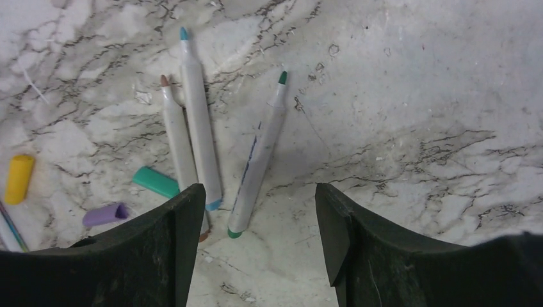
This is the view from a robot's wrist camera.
fingertip advance needed to reach the white pen at 270,125 - 0.041 m.
gripper tip distance to the teal cap at 155,181 - 0.081 m.
lateral move to align with the orange-yellow cap at 21,163 - Left by 0.173 m.
gripper advance to level with the purple cap at 110,213 - 0.013 m.
end effector to the orange-yellow cap at 21,163 axial - 0.042 m.
